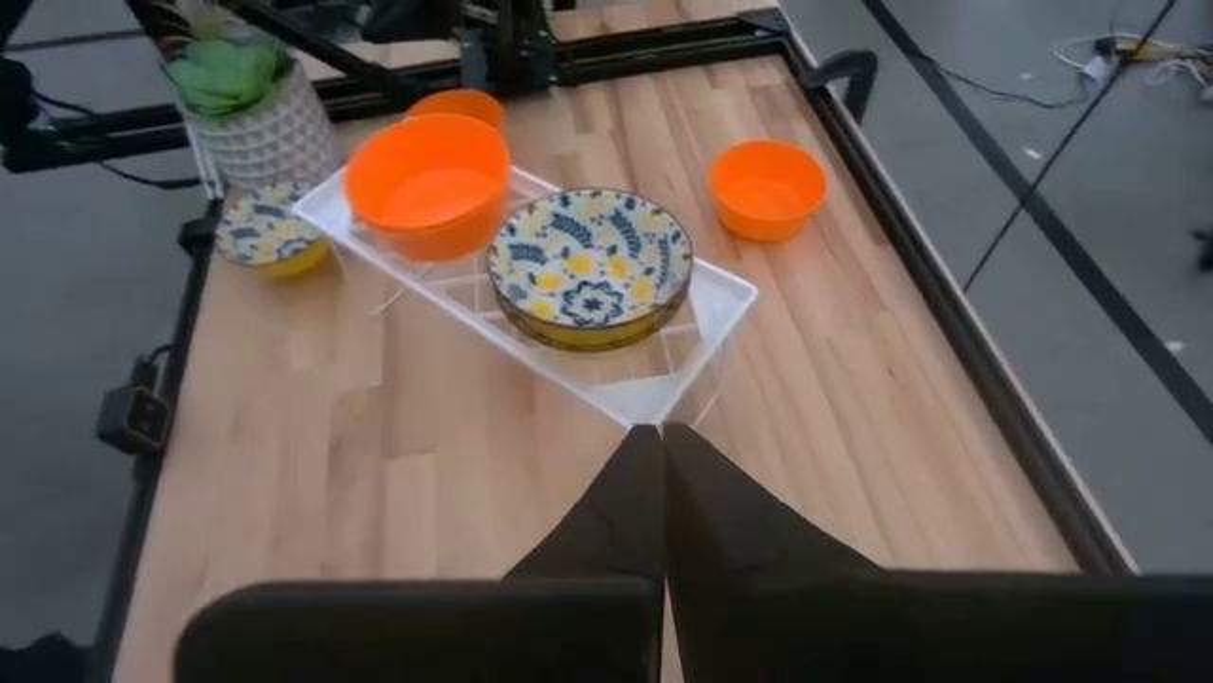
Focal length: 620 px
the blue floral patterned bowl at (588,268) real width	12.0 cm
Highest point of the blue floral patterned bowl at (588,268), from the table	21.9 cm
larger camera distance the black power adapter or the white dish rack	The black power adapter
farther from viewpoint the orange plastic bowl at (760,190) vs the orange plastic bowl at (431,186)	The orange plastic bowl at (760,190)
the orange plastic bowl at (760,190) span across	11.7 cm
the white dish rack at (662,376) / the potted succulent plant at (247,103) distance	51.9 cm
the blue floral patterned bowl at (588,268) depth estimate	41.1 cm
